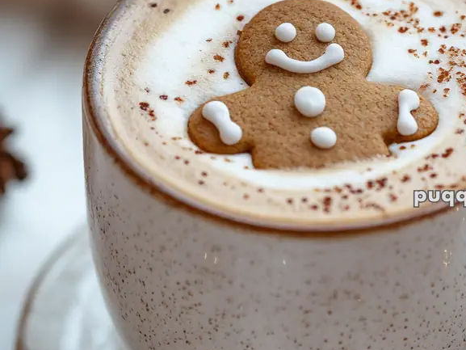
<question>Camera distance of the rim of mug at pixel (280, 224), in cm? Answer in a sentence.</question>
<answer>The rim of mug at pixel (280, 224) is at a depth of 37.1 centimetres.</answer>
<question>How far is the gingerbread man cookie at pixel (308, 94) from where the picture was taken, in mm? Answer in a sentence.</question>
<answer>The distance between the lens and the gingerbread man cookie at pixel (308, 94) is 396 millimetres.</answer>
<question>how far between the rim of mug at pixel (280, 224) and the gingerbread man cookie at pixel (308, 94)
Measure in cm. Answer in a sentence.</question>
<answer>The Euclidean distance from the rim of mug at pixel (280, 224) to the gingerbread man cookie at pixel (308, 94) measures 3.6 centimetres.</answer>
